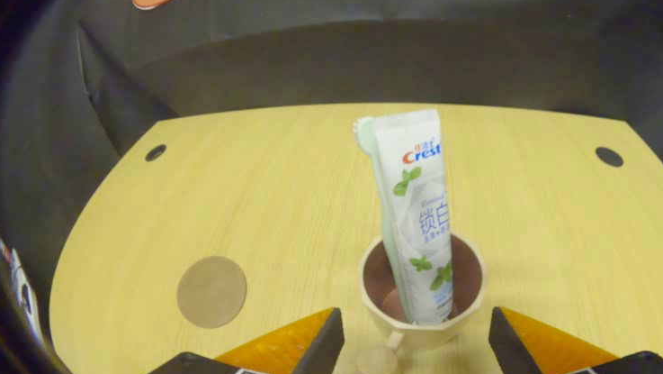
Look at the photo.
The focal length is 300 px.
* **viewer distance to the point at [602, 255]:** 19.7 cm
* **the point at [558, 178] camera depth:** 29.0 cm
* **greater camera distance (the point at [577, 41], the point at [243, 369]):** the point at [577, 41]
* **camera-to-point at [262, 284] distance:** 27.6 cm
